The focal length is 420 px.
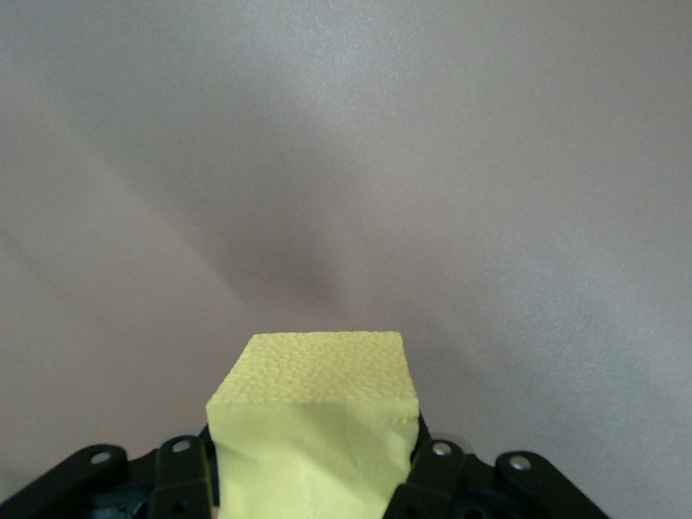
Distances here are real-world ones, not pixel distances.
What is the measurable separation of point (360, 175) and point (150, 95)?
0.459ft

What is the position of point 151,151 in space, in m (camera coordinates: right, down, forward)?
(-0.127, -0.072, 0.267)

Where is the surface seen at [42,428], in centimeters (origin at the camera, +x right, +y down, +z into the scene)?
(-24.9, 13.4, 33.7)

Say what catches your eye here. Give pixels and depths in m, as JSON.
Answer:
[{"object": "yellow block", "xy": [315, 434], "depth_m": 0.117}]

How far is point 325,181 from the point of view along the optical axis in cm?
25.7

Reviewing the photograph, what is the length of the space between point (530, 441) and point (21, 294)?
0.38 meters

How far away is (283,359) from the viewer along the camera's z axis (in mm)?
144

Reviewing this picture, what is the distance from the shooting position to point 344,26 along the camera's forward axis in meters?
0.23

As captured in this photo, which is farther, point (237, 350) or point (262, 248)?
point (237, 350)

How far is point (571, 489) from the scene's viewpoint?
0.10 meters

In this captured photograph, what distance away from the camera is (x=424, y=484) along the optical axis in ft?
0.31

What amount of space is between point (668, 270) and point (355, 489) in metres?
0.23

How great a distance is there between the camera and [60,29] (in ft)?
0.84

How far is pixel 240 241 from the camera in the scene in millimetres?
274

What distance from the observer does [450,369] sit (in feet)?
0.90

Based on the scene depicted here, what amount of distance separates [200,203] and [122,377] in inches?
5.97

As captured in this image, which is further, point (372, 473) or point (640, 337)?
point (640, 337)

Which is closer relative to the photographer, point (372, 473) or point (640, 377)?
point (372, 473)
